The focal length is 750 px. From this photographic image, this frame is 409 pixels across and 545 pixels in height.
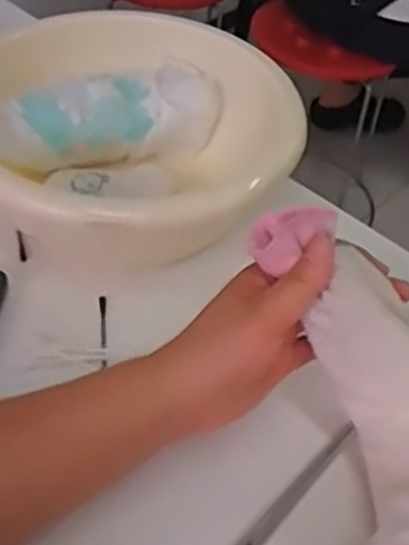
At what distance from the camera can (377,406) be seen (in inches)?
15.71

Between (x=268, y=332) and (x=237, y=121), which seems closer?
(x=268, y=332)

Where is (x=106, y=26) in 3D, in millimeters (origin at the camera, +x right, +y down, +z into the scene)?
(-80, -199, 587)

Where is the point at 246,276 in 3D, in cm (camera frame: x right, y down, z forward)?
(2.1, 0.1, 39.0)

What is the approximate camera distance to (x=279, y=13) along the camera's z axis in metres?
1.43

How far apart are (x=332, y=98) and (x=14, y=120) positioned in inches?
55.28

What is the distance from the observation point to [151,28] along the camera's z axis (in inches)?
23.68

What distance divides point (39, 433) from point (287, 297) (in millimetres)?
132

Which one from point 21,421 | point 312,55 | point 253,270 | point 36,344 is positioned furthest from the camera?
point 312,55

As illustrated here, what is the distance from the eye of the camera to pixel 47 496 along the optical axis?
1.187 feet

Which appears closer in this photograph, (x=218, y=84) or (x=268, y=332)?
(x=268, y=332)

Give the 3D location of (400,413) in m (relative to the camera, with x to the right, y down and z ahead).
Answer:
(0.099, 0.070, 0.397)

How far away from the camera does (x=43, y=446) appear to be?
0.36 m

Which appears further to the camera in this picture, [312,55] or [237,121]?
[312,55]

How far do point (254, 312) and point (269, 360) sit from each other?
2.4 cm

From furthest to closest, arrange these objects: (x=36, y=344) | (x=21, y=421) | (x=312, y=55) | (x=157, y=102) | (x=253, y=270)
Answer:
1. (x=312, y=55)
2. (x=157, y=102)
3. (x=36, y=344)
4. (x=253, y=270)
5. (x=21, y=421)

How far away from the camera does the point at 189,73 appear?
0.59 m

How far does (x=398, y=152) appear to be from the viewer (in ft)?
5.97

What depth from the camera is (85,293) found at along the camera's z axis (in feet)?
1.67

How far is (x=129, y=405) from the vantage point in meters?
0.36

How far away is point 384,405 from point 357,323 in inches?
2.12

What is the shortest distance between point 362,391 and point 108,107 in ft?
0.94

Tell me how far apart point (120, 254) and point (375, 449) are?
192 millimetres
